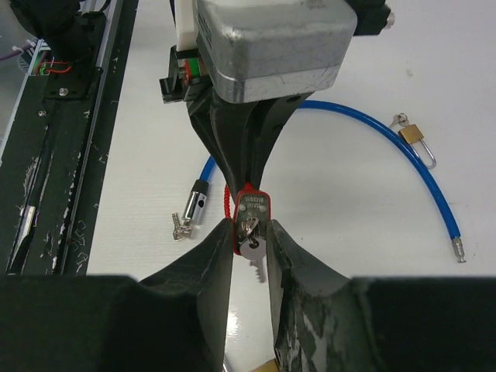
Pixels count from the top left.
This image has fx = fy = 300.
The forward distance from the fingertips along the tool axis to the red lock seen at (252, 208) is 0.9 cm.
